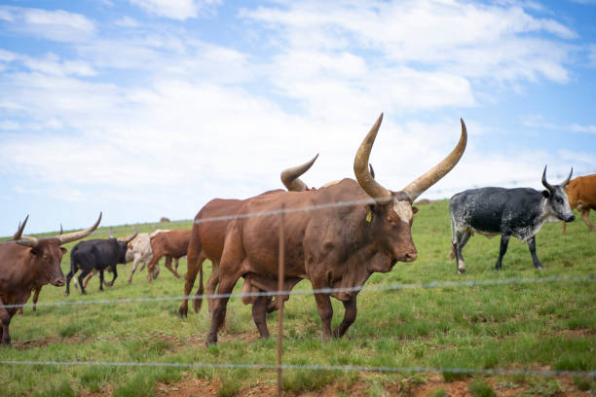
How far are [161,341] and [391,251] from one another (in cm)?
338

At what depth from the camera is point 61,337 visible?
352 inches

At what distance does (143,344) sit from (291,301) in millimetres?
3331

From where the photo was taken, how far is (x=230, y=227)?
22.6 ft

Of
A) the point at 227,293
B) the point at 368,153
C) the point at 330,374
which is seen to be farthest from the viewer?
the point at 227,293

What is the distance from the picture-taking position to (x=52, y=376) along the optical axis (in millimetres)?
5820

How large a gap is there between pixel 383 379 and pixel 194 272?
5.05 meters

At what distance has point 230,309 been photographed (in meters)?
8.15

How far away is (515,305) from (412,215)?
89.9 inches

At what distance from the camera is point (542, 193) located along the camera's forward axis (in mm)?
10328

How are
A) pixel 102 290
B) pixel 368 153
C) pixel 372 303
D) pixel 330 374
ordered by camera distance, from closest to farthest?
1. pixel 330 374
2. pixel 368 153
3. pixel 372 303
4. pixel 102 290

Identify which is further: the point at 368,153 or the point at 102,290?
the point at 102,290

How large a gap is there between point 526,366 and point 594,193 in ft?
40.9

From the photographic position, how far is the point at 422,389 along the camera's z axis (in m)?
4.36

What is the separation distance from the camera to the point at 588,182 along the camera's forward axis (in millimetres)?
15094

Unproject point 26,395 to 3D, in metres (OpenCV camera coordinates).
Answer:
(-2.82, 2.05, 5.41)

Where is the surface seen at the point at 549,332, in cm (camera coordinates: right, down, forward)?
(275, 146, 568)

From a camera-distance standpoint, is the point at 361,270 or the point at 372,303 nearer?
the point at 361,270

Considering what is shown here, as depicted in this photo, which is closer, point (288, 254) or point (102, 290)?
point (288, 254)

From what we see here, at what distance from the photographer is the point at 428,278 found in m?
10.4

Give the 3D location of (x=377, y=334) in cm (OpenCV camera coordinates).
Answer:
(99, 169, 645)

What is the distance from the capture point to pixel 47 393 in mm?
5180

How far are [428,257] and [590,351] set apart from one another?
9364 mm
